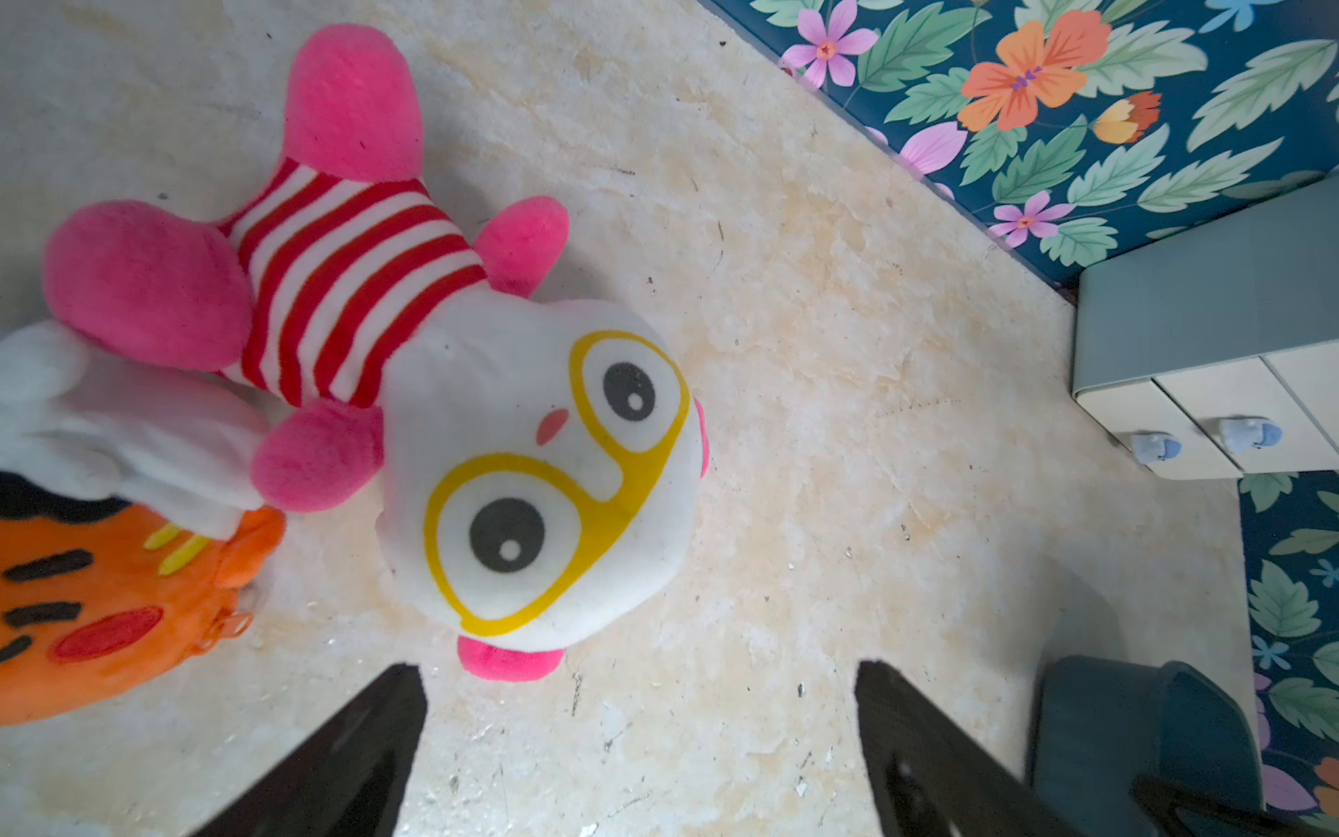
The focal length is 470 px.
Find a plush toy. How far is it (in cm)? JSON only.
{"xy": [527, 416], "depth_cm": 13.7}
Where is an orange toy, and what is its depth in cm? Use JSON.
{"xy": [118, 591], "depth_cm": 12.0}
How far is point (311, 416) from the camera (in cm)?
13.5
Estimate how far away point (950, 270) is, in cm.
37.6
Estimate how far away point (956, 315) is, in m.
0.371
